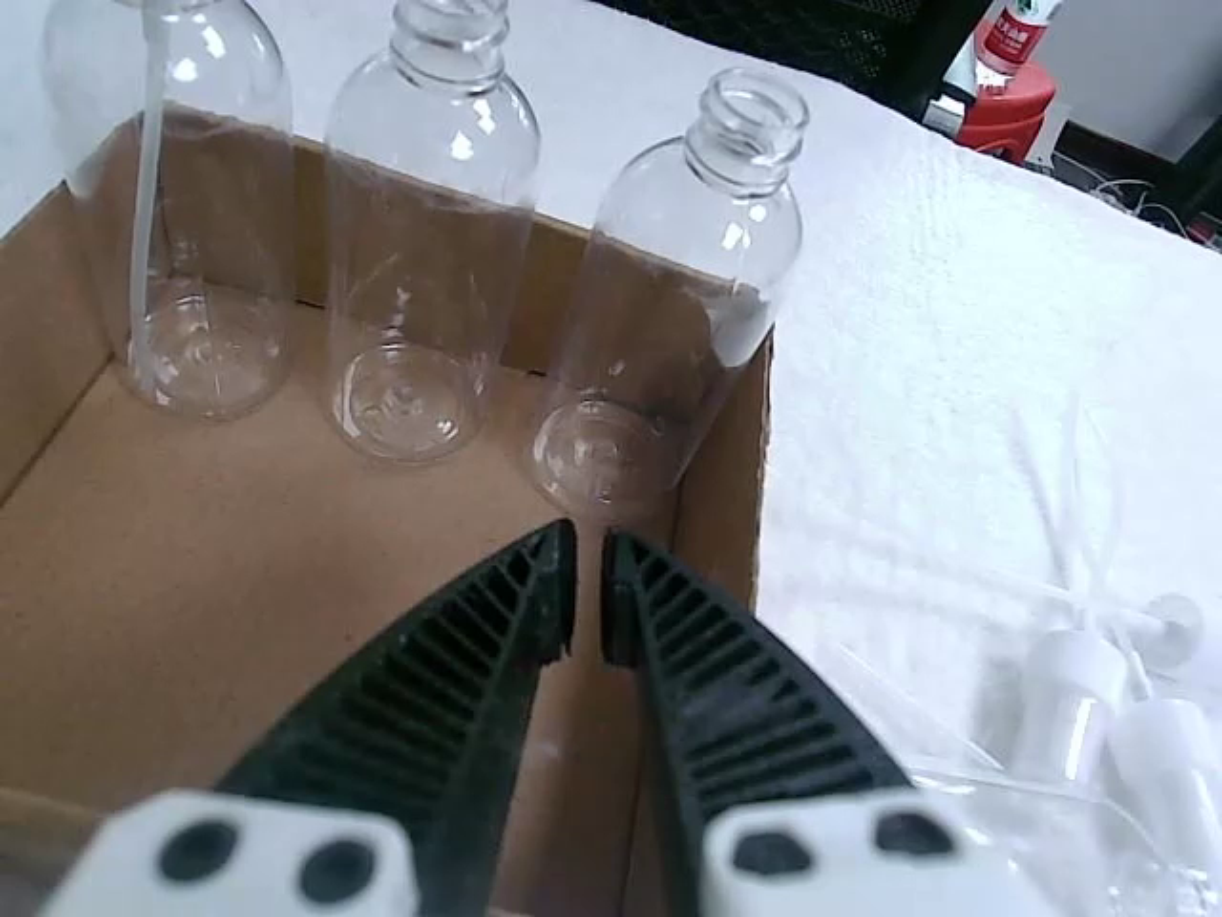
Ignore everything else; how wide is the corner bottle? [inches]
It measures about 1.7 inches.
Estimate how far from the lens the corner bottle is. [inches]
7.0 inches, roughly.
